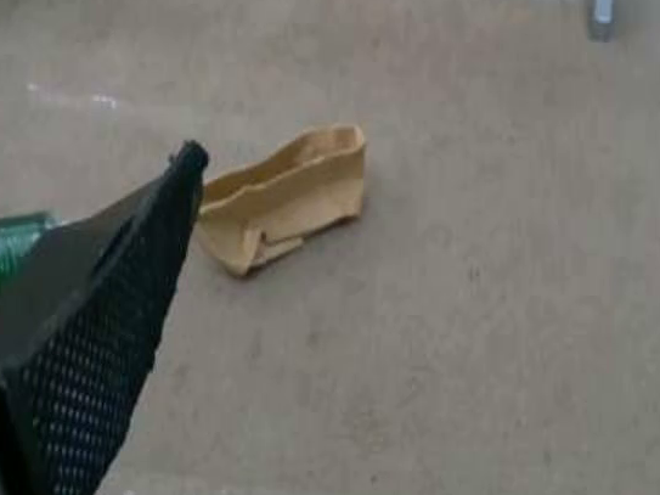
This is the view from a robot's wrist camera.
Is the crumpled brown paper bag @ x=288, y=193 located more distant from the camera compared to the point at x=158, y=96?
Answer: Nope.
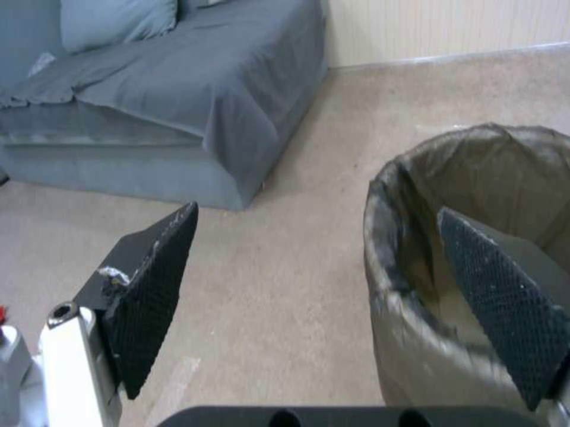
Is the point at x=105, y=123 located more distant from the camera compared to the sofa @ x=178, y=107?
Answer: Yep.
